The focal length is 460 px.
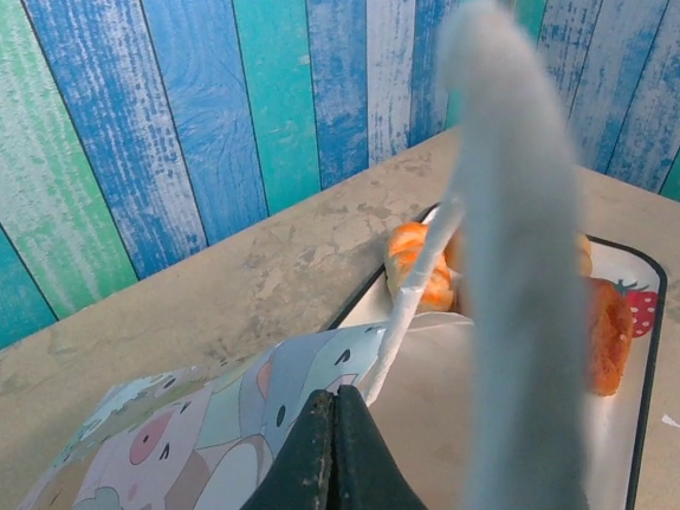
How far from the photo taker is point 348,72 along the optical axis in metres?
0.619

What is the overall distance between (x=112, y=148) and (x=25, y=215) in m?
0.105

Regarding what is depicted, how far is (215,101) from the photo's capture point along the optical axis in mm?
514

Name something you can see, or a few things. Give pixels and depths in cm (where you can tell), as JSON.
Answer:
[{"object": "thin white cord handle", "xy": [415, 286]}, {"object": "paper bag", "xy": [187, 428]}, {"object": "white tray", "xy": [648, 405], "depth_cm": 37.7}]

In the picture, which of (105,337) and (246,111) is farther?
(246,111)

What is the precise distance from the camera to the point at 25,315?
18.78 inches

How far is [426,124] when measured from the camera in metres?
0.780

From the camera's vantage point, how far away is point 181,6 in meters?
0.445

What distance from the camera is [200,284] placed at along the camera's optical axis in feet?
1.711

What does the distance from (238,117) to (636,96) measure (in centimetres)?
55.7

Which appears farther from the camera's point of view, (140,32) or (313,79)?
(313,79)

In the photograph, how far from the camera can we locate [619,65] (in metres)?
0.656

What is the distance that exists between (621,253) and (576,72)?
0.335 metres

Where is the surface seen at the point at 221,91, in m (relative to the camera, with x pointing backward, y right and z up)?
(-0.513, -0.133, 0.183)

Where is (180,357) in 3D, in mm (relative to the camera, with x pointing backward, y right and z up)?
(-444, -155, -100)

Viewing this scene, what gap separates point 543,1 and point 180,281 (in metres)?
0.666

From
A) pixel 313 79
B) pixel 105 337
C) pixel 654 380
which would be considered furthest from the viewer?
pixel 313 79

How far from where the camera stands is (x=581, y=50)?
686 mm
